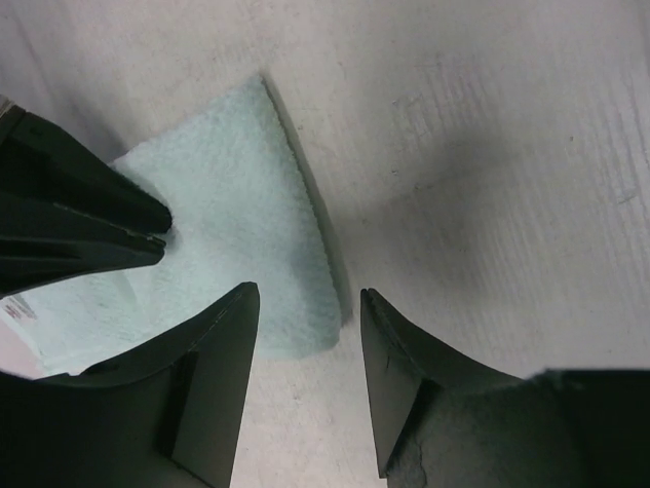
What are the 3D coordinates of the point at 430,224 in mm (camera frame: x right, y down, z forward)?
(42, -8, 160)

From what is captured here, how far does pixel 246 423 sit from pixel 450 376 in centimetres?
21.7

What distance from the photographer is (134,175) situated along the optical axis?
22.0 cm

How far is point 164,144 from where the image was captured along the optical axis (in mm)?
205

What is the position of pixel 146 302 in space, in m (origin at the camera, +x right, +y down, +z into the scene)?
(-0.111, 0.036, 0.247)

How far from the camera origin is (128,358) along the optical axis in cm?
8.0

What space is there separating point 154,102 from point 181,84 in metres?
0.022

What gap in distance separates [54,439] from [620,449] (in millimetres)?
54

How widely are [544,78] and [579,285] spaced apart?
0.234 feet

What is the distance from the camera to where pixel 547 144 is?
133mm

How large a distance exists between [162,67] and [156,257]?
0.307ft

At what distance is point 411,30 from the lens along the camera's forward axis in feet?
0.463

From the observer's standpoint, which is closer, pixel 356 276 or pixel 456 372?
pixel 456 372

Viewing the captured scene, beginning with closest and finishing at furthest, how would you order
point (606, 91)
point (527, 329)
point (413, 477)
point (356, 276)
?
point (413, 477) → point (606, 91) → point (527, 329) → point (356, 276)

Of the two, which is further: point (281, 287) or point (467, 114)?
point (281, 287)

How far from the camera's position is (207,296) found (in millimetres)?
223

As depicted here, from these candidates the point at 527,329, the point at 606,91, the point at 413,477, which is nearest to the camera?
the point at 413,477

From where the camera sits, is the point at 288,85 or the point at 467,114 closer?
the point at 467,114

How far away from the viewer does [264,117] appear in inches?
6.93

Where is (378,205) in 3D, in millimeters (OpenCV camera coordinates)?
(22, -16, 167)

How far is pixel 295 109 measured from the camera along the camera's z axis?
17.1cm

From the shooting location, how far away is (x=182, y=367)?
7.6 cm

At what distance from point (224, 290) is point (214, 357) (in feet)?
0.418
